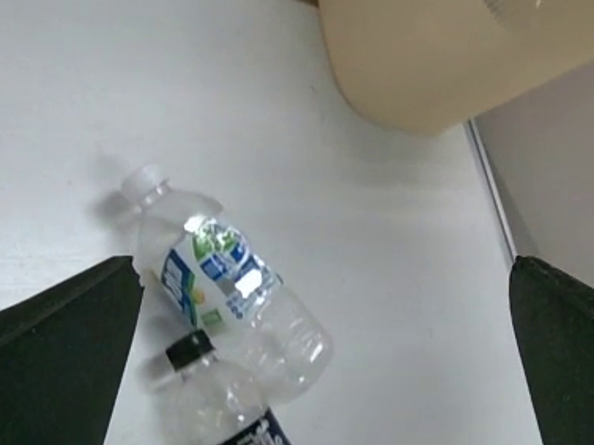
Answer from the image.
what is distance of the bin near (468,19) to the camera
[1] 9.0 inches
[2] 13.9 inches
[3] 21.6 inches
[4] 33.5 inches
3
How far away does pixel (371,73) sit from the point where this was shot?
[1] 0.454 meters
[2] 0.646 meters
2
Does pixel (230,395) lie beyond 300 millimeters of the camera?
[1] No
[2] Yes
2
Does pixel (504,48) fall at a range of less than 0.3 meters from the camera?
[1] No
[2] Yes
1
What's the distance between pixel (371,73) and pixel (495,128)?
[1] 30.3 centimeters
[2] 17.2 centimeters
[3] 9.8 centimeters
1
